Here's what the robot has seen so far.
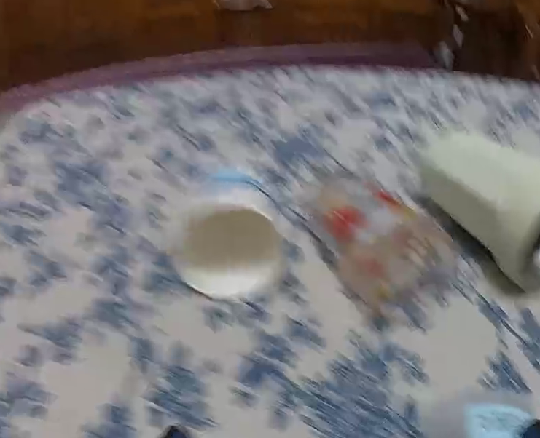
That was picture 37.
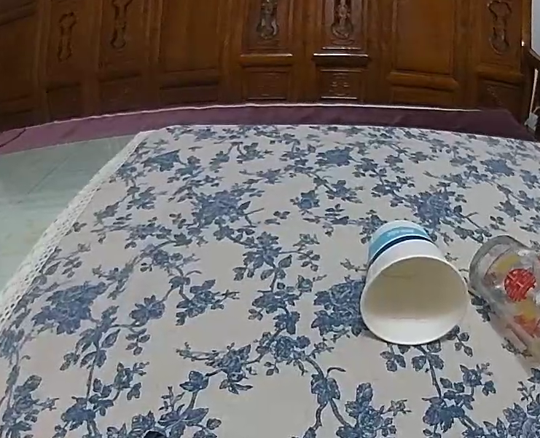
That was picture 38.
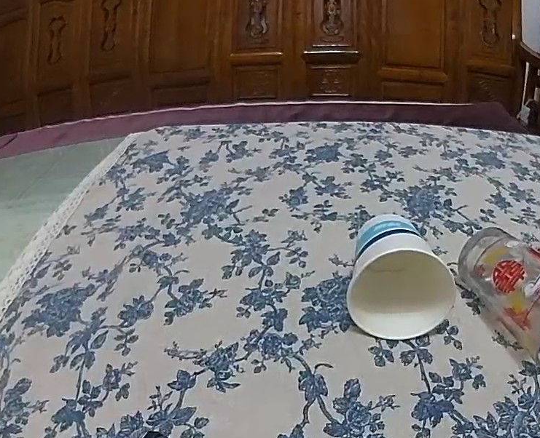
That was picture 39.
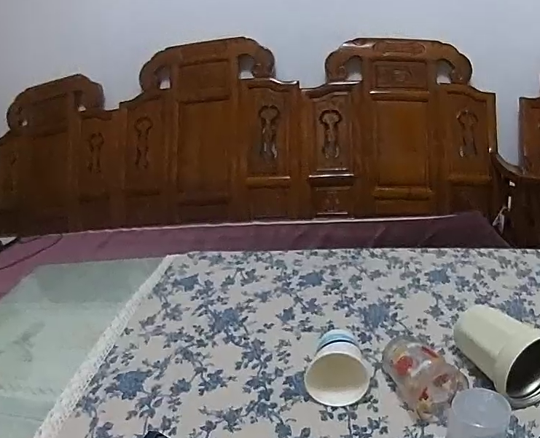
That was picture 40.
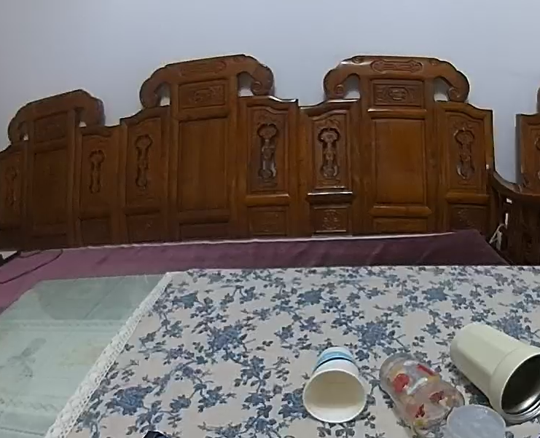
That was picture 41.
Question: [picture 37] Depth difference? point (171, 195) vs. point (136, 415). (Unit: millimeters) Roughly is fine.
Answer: 181 mm

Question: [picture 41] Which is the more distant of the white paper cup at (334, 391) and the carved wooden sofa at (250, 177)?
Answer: The carved wooden sofa

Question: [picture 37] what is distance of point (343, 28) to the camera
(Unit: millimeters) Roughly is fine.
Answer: 1255 mm

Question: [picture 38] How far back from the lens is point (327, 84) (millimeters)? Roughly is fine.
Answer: 1314 mm

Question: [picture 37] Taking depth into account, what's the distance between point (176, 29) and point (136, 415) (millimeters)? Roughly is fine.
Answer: 1246 mm

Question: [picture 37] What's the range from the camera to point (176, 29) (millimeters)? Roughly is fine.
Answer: 1247 mm

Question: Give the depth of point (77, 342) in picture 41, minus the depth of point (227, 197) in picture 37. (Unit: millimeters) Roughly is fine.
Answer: 435 mm

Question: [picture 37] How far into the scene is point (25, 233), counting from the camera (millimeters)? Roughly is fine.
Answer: 379 mm

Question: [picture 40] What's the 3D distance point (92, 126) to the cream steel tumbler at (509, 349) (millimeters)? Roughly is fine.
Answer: 1716 mm

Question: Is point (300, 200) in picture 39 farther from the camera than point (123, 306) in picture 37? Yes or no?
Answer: Yes

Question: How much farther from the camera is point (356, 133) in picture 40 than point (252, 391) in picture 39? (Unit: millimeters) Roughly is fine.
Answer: 1285 mm

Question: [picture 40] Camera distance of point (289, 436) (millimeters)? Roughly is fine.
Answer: 429 mm

